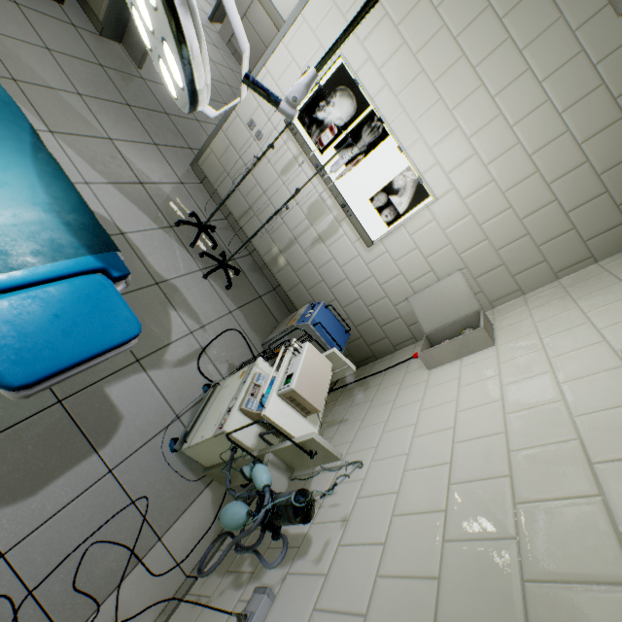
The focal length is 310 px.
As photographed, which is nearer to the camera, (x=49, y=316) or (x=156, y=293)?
(x=49, y=316)

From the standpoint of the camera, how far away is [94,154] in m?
2.77

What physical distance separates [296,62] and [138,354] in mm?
2796

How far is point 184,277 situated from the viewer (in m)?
2.84

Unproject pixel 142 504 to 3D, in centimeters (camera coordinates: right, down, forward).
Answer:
(-101, 116, 186)

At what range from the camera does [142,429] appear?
2041 millimetres

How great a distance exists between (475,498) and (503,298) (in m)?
1.98

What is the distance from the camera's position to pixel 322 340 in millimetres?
2715

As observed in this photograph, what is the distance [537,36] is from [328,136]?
1506mm

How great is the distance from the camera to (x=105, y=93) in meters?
3.20

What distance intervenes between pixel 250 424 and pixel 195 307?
1.60 metres

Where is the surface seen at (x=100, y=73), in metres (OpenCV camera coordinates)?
(-2.22, -2.51, 3.29)

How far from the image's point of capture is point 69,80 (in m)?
2.95

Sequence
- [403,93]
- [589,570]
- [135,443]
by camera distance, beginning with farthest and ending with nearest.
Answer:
[403,93]
[135,443]
[589,570]

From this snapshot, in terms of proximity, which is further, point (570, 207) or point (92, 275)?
point (570, 207)

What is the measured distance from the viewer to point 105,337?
1.30 metres

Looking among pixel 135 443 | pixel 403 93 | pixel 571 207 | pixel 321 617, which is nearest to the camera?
pixel 321 617

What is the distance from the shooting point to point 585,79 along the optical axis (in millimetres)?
2016

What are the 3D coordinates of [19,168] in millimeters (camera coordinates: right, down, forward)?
(-1275, -624, 1362)

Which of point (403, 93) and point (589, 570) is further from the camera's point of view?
point (403, 93)

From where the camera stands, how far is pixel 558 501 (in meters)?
0.99

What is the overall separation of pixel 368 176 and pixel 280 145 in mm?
1000

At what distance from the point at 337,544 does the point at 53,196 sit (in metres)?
2.02
